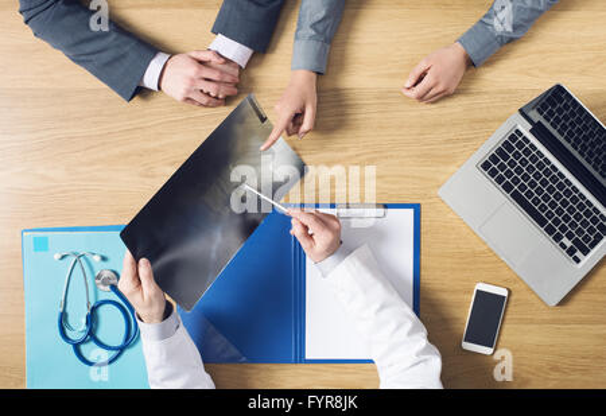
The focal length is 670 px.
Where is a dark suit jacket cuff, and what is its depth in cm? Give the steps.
Location: (133, 70)
Opposite edges: (120, 96), (147, 43)
Size in pixels = √((147 − 120)² + (96 − 43)²) = 59 px
Real size ≈ 11.3 cm
Depth = focal length × real size ÷ size in pixels = 670 × 11.3 ÷ 59 = 128.3 cm
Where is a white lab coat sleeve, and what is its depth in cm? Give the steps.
Location: (385, 323)
Opposite edges: (345, 259), (426, 387)
Size in pixels = √((426 − 345)² + (387 − 259)²) = 151 px
Real size ≈ 28.1 cm
Depth = focal length × real size ÷ size in pixels = 670 × 28.1 ÷ 151 = 124.7 cm
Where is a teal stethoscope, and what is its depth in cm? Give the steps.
Location: (89, 322)
Opposite edges: (81, 253), (109, 364)
Size in pixels = √((109 − 81)² + (364 − 253)²) = 114 px
Real size ≈ 22.4 cm
Depth = focal length × real size ÷ size in pixels = 670 × 22.4 ÷ 114 = 131.6 cm
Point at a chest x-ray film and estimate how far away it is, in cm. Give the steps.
Location: (212, 205)
Opposite edges: (158, 283), (271, 124)
Size in pixels = √((271 − 158)² + (283 − 124)²) = 195 px
Real size ≈ 35.7 cm
Depth = focal length × real size ÷ size in pixels = 670 × 35.7 ÷ 195 = 122.7 cm
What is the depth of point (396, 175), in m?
1.306
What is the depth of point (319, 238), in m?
1.228
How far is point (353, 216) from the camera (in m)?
1.311
